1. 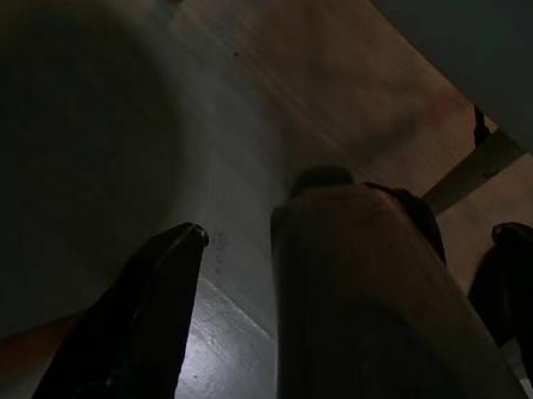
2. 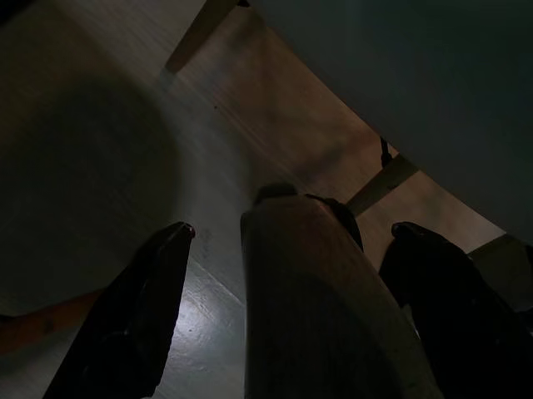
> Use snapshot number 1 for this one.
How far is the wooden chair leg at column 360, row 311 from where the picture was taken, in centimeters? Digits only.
12.2
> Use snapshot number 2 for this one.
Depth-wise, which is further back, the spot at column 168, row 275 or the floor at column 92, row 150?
floor at column 92, row 150
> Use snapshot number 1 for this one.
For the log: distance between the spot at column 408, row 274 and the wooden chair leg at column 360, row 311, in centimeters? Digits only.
2.0
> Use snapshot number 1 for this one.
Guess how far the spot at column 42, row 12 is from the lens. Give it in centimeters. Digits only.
51.7
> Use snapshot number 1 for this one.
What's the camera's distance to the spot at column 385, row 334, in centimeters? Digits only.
11.3
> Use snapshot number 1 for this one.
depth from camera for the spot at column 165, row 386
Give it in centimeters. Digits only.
9.0
